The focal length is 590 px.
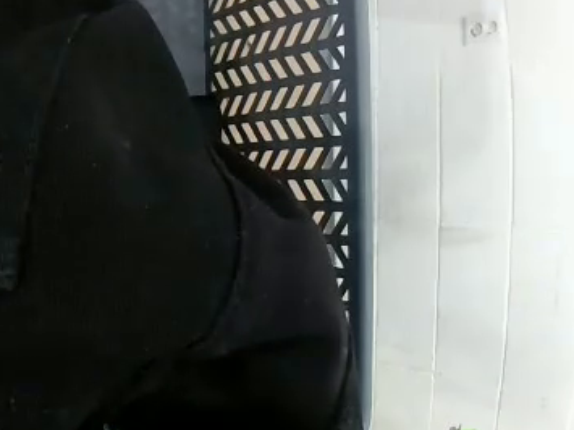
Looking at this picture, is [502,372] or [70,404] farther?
[502,372]

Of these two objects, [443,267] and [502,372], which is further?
[443,267]

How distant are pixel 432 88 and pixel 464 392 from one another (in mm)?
799

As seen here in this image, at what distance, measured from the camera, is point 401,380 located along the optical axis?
156.9cm

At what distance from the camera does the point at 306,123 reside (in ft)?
1.041

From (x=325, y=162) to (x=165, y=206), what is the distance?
7.15 inches

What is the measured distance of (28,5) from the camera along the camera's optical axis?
147mm

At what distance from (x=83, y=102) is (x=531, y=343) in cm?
137.7

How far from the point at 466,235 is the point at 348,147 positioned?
1212 mm

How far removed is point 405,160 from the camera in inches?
61.42

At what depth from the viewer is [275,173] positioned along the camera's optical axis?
334 mm

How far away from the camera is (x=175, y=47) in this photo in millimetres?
351

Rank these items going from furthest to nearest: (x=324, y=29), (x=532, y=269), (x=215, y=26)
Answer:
(x=532, y=269)
(x=215, y=26)
(x=324, y=29)

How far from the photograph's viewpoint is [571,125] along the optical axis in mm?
1229

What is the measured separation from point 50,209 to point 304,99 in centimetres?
21.6

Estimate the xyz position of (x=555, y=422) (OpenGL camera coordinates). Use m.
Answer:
(0.653, -0.490, -1.249)

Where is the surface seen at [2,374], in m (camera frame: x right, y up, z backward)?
(-0.061, -0.033, -0.112)

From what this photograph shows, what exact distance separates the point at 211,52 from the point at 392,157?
4.175 feet

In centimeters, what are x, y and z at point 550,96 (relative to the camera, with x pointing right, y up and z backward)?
(61.6, 28.5, -126.2)

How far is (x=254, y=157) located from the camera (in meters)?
0.347

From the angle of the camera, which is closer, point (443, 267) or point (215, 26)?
point (215, 26)

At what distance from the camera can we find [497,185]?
1368mm

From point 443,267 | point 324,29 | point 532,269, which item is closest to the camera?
point 324,29
